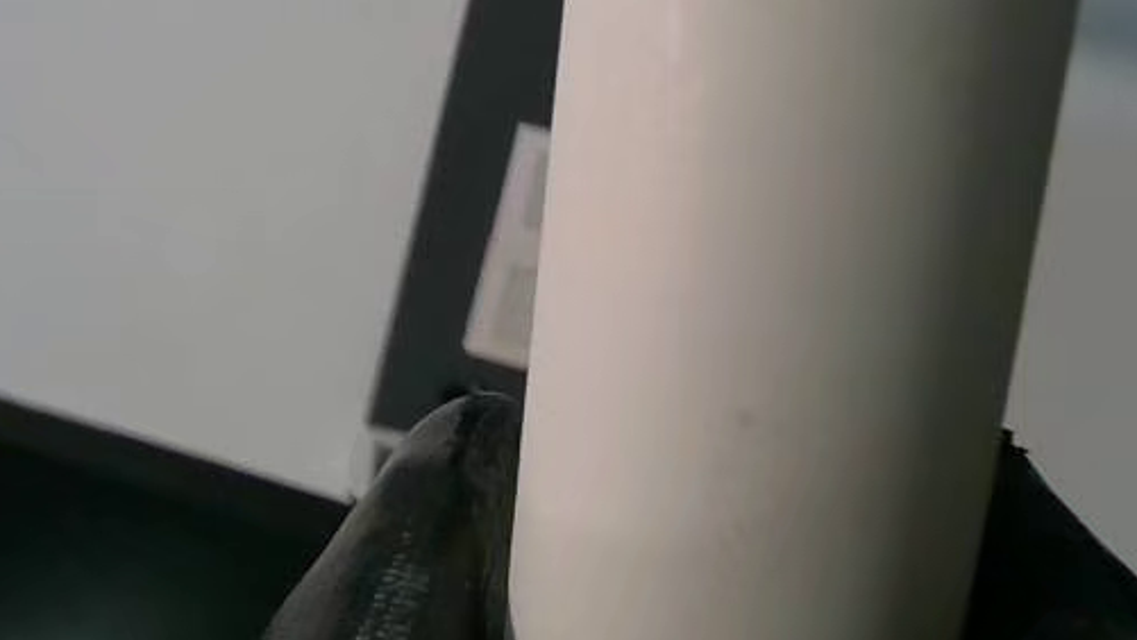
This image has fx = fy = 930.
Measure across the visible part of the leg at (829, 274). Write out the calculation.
Physical span ≈ 3.3 cm
Opposite edges: (544, 245), (1025, 294)
Span in the image = √((1025 - 544)² + (294 - 245)²) = 483 px
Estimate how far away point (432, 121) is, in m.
0.55
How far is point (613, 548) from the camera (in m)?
0.06
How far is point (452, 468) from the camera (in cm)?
7.2
